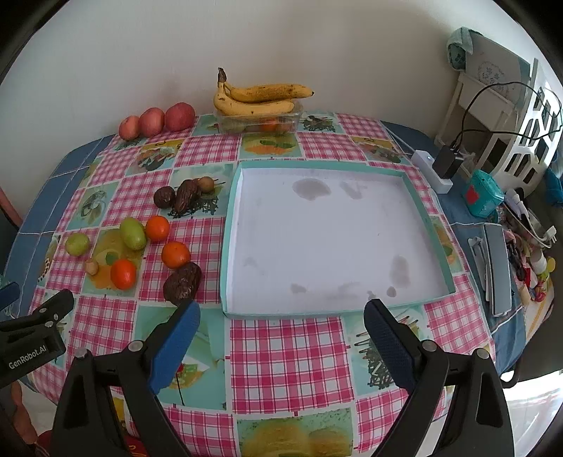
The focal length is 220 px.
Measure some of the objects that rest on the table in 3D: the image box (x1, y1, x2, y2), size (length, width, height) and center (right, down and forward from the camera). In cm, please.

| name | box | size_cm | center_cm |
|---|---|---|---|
| red tomato | [110, 259, 136, 290] | [3.9, 3.3, 2.9] | [-20.2, 5.9, 21.9] |
| green fruit | [119, 217, 147, 250] | [4.5, 3.5, 3.3] | [-20.6, 0.8, 25.3] |
| white rectangular tray | [220, 160, 455, 318] | [30.9, 23.4, 2.0] | [8.4, -0.6, 28.8] |
| dark brown wrinkled fruit | [174, 179, 201, 216] | [5.2, 2.6, 2.7] | [-14.2, -4.6, 30.0] |

